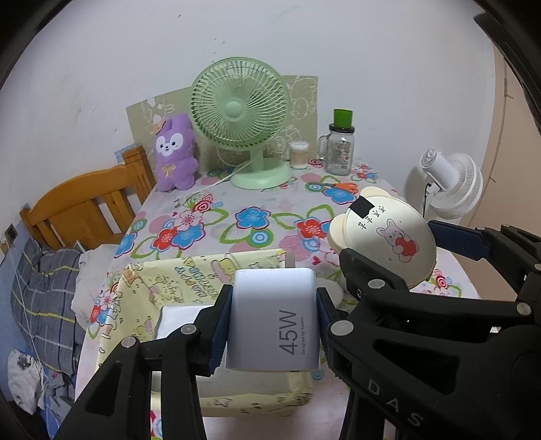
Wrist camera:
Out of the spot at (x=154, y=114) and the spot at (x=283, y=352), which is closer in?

The spot at (x=283, y=352)

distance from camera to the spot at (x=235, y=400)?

111 millimeters

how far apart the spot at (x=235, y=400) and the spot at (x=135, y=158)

669 millimeters

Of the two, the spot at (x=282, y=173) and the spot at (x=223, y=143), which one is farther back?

The spot at (x=282, y=173)

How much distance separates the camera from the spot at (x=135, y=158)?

510 millimeters

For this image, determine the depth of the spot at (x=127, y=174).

539 millimeters

